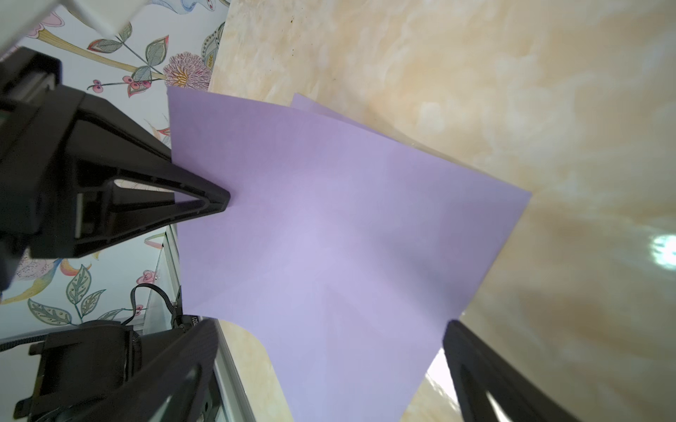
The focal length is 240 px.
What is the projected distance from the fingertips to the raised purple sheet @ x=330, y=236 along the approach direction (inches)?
3.2

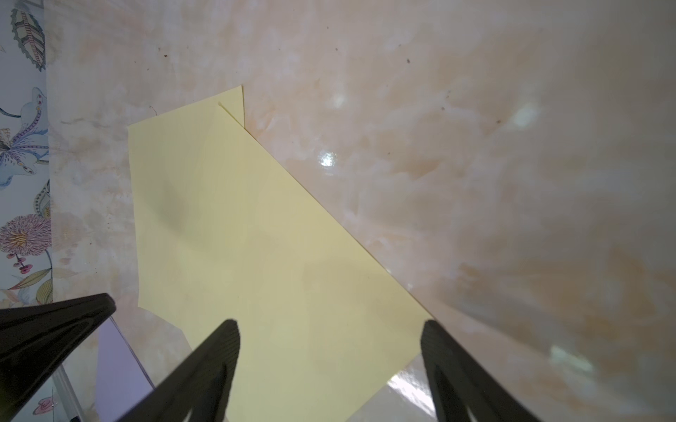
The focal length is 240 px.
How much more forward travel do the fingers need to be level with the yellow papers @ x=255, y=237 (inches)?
3.0

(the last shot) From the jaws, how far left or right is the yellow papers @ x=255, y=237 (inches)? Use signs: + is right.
-2.1

